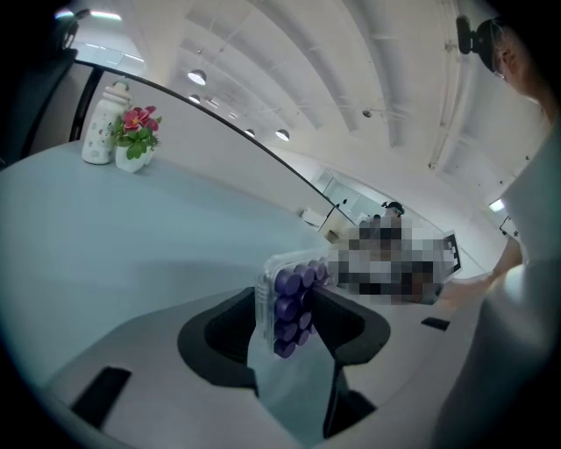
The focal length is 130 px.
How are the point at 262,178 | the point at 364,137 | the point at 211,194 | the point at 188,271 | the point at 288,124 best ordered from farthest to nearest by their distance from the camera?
the point at 288,124
the point at 364,137
the point at 262,178
the point at 211,194
the point at 188,271

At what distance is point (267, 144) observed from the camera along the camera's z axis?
6086 millimetres

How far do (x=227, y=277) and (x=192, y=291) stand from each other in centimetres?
5.8

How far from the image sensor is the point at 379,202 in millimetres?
4242

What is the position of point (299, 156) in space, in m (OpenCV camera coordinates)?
(0.735, -2.663, 4.969)

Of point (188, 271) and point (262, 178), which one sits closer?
point (188, 271)

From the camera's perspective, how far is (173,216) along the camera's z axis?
209 millimetres

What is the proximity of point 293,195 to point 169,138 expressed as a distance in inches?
29.54

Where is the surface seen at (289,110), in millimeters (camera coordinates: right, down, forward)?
(319, -4119, 4017)

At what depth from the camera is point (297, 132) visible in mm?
5026

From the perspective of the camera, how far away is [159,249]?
14.1 centimetres

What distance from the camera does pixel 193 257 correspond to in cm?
17.1

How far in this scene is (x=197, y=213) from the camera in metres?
0.269

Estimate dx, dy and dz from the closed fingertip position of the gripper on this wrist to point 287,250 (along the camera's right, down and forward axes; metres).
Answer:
(0.010, 0.028, 0.275)

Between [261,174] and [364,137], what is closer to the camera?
[261,174]

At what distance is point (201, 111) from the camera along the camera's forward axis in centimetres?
37.0

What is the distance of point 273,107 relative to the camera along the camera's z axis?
413.2cm

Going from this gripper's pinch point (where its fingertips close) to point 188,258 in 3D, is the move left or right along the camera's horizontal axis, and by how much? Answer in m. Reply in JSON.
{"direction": "left", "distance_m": 0.141}

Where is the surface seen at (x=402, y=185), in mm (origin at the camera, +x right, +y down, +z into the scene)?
(3081, -945, 2590)

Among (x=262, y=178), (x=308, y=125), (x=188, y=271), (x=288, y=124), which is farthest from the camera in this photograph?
(x=288, y=124)

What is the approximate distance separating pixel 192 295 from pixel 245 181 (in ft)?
1.992

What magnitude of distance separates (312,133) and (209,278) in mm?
5808

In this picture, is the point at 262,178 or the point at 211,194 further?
the point at 262,178

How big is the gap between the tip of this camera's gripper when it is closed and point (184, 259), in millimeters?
152

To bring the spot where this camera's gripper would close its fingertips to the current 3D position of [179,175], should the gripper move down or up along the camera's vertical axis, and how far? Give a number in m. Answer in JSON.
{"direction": "up", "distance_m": 0.208}

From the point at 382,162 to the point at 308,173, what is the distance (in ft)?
8.171

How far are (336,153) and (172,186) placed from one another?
184.05 inches
